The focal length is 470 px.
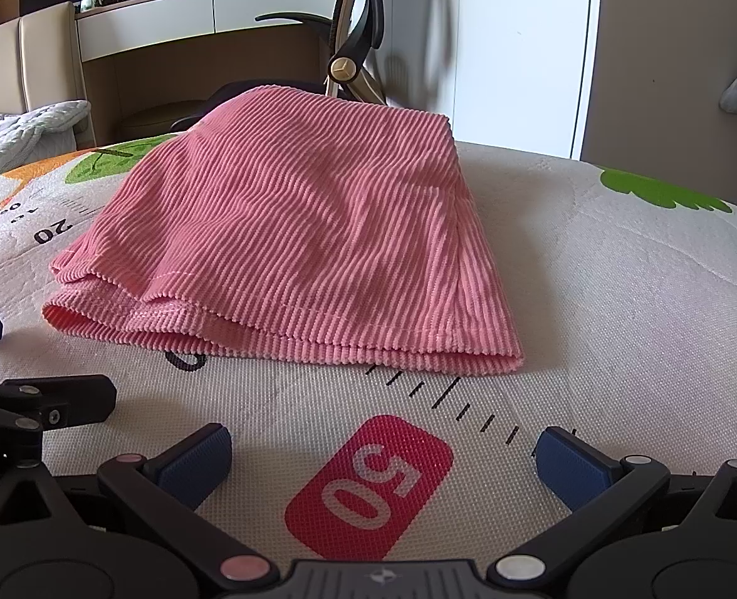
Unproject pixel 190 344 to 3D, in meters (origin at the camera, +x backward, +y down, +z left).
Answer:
(-0.188, 0.018, 0.076)

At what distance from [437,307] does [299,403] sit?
6.8 cm

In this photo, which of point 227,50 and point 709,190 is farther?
point 227,50

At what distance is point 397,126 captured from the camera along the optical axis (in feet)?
0.89

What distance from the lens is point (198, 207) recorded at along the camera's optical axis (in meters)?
0.22

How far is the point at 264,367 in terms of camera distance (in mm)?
184

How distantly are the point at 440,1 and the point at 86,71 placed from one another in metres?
1.14

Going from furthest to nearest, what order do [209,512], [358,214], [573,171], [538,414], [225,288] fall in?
[573,171] > [358,214] > [225,288] > [538,414] > [209,512]

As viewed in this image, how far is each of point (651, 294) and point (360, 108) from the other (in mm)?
202

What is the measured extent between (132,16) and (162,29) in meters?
0.11

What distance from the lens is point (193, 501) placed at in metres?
0.10

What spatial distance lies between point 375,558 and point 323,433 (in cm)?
5.0

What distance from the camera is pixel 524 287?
0.726ft

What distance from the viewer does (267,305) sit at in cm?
18.7

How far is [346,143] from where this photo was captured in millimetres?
255

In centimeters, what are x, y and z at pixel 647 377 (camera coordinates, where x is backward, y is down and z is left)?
(-17.0, 3.2, -11.7)

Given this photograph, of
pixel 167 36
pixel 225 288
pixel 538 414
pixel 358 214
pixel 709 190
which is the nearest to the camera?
pixel 538 414

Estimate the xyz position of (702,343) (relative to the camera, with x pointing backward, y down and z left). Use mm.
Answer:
(-179, 19, -158)

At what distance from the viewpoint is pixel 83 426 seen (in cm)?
15.7

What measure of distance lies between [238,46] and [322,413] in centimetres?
188.8

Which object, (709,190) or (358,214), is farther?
(709,190)

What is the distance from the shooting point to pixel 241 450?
0.15 metres

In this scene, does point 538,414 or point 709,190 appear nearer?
point 538,414
